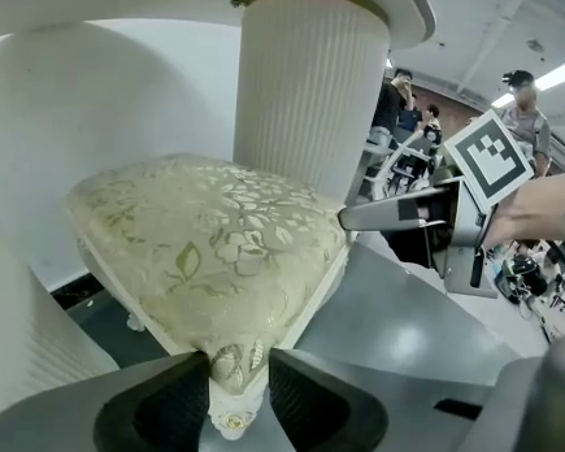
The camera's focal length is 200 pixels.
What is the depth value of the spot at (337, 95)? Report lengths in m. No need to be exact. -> 0.28 m.
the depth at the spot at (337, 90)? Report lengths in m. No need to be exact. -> 0.28 m.
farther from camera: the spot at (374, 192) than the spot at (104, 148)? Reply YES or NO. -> YES.
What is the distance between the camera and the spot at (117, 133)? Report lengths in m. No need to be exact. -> 0.30 m.
